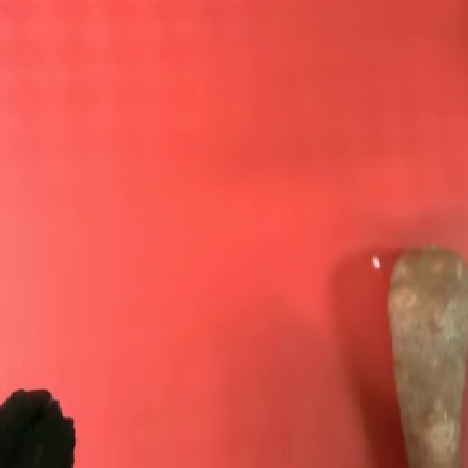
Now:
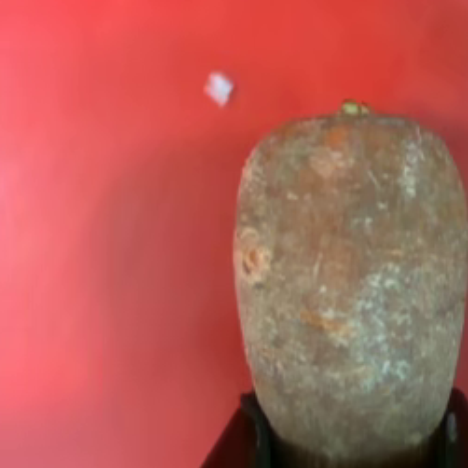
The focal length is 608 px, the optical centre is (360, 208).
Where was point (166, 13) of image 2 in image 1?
[359, 234]
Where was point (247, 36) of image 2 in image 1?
[388, 247]
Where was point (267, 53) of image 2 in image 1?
[394, 255]
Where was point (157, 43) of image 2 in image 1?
[354, 245]
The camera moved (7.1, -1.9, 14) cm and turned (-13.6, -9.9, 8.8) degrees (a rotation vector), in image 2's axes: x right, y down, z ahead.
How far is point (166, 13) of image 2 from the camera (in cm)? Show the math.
Same point in image 1: (359, 234)
Lens distortion: small
Without the rotation = (359, 234) rotated by (13.6, 9.9, -8.8) degrees = (459, 79)
Shift in x = 459 - 166 = 293 px
Pixels from centre = 459 - 360 = 99 px
Depth = (focal length * move right - pixels from centre * move ahead) / shift = (608 * 7.1 - 99 * 14) / 293 = (4316.8 - 1386) / 293 = 2930.8 / 293 = 10.0 cm
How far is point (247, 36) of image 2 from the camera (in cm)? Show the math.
Same point in image 1: (388, 247)
Lens distortion: small
Without the rotation = (388, 247) rotated by (13.6, 9.9, -8.8) degrees = (491, 88)
Shift in x = 491 - 247 = 244 px
Pixels from centre = 491 - 360 = 131 px
Depth = (focal length * move right - pixels from centre * move ahead) / shift = (608 * 7.1 - 131 * 14) / 244 = (4316.8 - 1834) / 244 = 2482.8 / 244 = 10.2 cm
